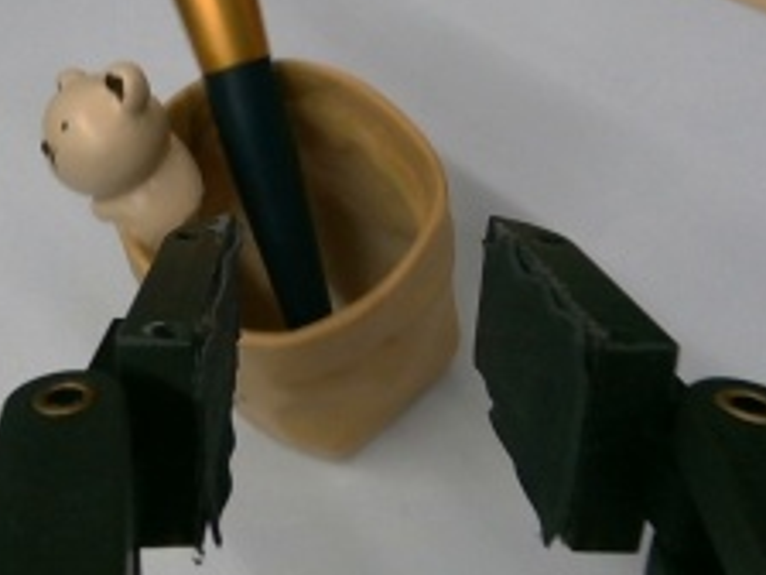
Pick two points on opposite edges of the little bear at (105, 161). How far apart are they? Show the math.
Actual size ≈ 2.4 cm
Opposite edges: (69, 183), (169, 124)
Size in the image = √((169 − 69)² + (183 − 124)²) = 116 px
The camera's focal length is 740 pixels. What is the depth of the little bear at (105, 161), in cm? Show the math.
Depth = focal length × actual size / size in the image = 740 × 2.4 / 116 = 15.3 cm
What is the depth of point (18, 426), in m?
0.07
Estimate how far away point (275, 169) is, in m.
0.17
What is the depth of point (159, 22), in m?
0.32
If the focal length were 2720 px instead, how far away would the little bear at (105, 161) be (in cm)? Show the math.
Depth = focal length × actual size / size in the image = 2720 × 2.4 / 116 = 56.3 cm
